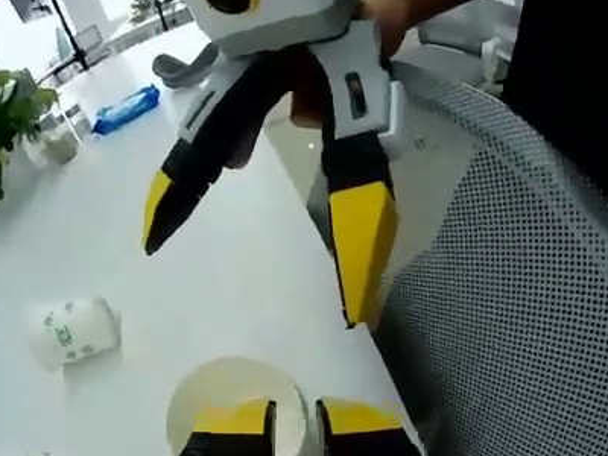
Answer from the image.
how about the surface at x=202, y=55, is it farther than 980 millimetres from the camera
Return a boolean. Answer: False
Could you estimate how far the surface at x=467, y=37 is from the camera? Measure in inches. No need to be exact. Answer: About 54 inches
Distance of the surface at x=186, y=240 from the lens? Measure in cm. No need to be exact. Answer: About 35 centimetres
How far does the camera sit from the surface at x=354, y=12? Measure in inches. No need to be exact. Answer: About 5 inches
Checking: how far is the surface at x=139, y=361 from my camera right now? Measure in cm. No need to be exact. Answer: About 26 centimetres
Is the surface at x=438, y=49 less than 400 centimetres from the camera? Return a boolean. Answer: True
